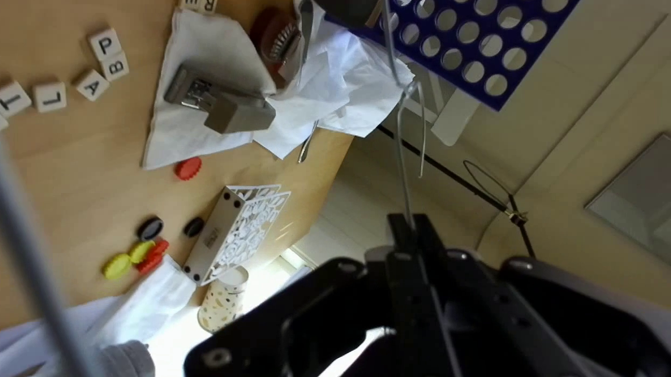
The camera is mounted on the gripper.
Q1. Compared with the spot at 21,311, is the spot at 304,305 farther from the camera?
Options: Yes | No
A1. No

Q2. dist the spot at 304,305 to the spot at 140,237?
Options: 31 in | 16 in
A2. 16 in

Q3. farther from camera: the spot at 253,328 or the spot at 335,38?
Options: the spot at 335,38 | the spot at 253,328
A3. the spot at 335,38

Q4. The spot at 140,237 and the spot at 188,365: which is further from the camera?
Options: the spot at 188,365 | the spot at 140,237
A4. the spot at 140,237

